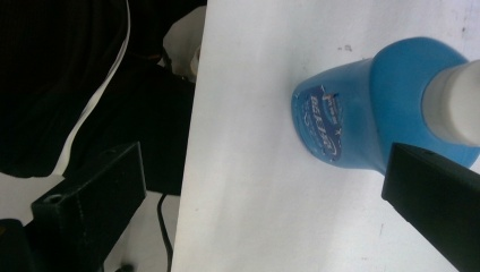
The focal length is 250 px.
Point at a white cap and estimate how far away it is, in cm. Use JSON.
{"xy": [451, 107], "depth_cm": 9.2}
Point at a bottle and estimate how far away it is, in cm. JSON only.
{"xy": [401, 96], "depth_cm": 11.3}
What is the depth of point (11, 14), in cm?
23.1
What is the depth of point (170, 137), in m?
0.383
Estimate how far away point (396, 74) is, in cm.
11.5
